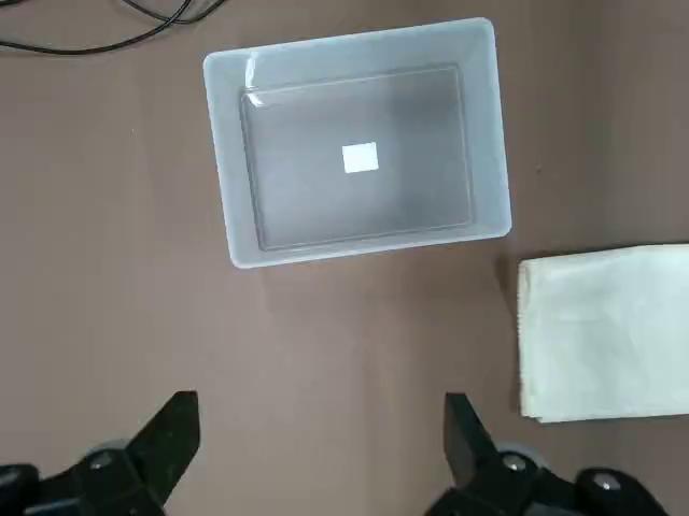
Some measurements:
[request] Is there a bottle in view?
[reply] No
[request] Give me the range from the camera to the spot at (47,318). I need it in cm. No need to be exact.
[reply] 59 cm
